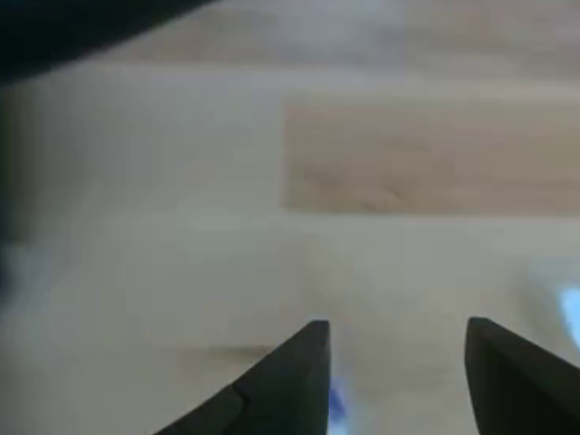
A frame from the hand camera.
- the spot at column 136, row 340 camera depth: 0.17 metres
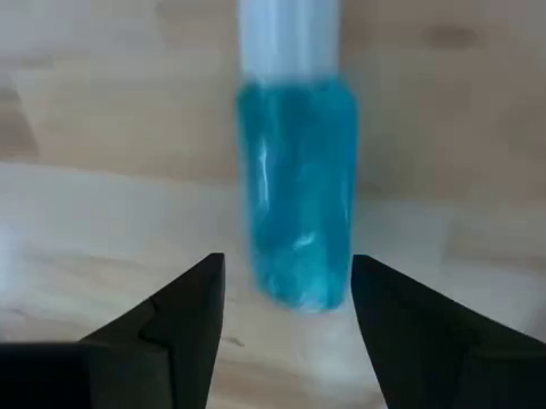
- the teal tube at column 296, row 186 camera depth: 0.10 metres
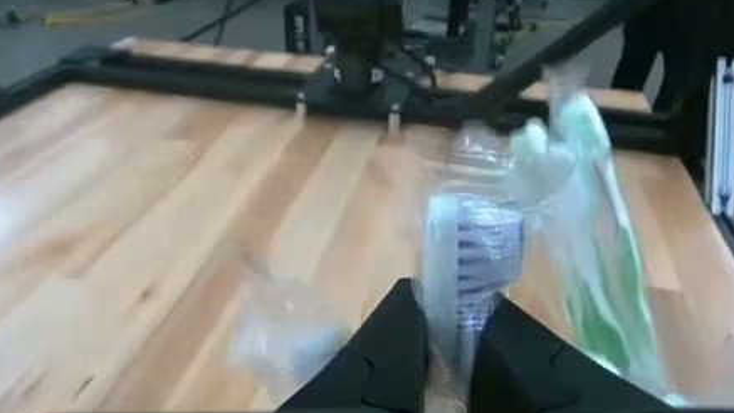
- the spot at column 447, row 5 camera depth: 3.24 metres
